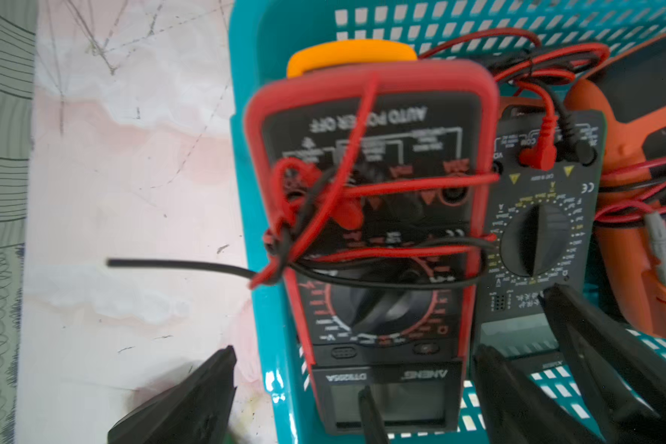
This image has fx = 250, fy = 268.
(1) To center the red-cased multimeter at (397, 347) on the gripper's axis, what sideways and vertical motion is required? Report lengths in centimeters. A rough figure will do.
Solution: 2 right, 2 down
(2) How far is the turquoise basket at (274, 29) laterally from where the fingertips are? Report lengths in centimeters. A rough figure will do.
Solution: 4 left
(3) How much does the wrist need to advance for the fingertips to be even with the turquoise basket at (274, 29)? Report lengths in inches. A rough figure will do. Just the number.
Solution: 4
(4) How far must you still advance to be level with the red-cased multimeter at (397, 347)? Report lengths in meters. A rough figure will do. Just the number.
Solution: 0.02
